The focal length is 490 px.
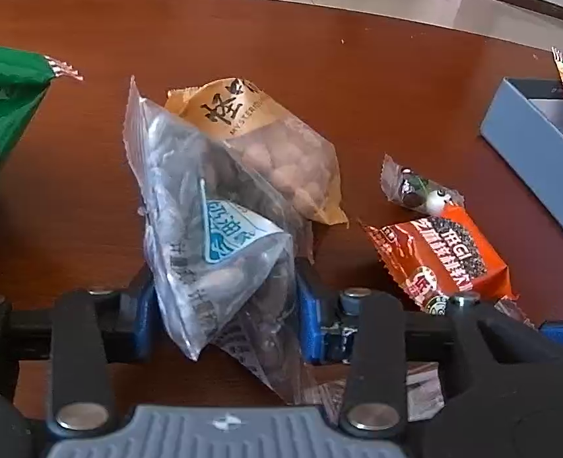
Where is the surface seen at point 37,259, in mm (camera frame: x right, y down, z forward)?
(-88, 13, 164)

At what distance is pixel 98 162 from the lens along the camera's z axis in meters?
0.205

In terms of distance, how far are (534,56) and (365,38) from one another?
218mm

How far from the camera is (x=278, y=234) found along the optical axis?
0.393 ft

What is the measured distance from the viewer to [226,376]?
0.494 feet

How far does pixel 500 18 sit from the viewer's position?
6.877ft

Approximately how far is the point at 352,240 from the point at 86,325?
5.48 inches

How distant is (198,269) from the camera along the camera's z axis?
10.6cm

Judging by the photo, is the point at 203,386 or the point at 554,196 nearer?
the point at 203,386

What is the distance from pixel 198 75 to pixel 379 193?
124 mm

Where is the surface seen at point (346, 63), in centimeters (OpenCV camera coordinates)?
(4.5, -11.1, 32.0)

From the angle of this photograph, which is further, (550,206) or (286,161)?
(550,206)

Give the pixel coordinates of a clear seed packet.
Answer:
[211, 242]

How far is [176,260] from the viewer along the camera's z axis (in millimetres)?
104

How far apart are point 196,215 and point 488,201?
7.49 inches

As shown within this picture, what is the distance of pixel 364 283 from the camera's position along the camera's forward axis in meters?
0.193

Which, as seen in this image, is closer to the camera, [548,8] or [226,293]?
[226,293]

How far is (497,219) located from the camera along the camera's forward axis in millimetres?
240
